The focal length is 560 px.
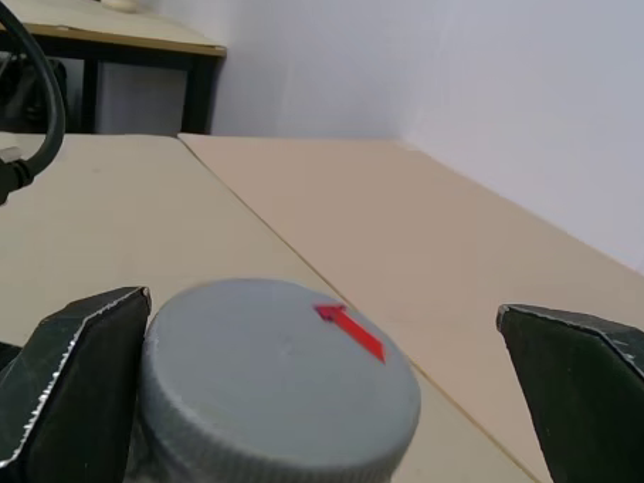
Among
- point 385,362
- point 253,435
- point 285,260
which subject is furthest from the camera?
point 285,260

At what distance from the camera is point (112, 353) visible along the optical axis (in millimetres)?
78

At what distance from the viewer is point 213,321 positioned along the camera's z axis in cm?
8.9

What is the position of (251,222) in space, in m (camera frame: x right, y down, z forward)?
(-0.070, -0.019, 0.548)

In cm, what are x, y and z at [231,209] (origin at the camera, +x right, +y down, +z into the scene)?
(-9.2, -3.2, 56.6)

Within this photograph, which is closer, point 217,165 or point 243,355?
point 243,355

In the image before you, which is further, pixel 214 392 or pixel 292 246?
pixel 292 246

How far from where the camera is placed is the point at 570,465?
81 mm

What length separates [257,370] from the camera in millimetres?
82

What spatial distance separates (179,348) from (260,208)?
50.5 centimetres

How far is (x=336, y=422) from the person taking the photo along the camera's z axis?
81 mm

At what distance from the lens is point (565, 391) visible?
8.3cm

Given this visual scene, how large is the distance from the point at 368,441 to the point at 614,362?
0.035 metres

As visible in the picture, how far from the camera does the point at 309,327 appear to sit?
9.6 centimetres

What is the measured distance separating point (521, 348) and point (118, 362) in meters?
0.064

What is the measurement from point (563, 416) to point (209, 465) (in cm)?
5.2

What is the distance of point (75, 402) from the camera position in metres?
0.064
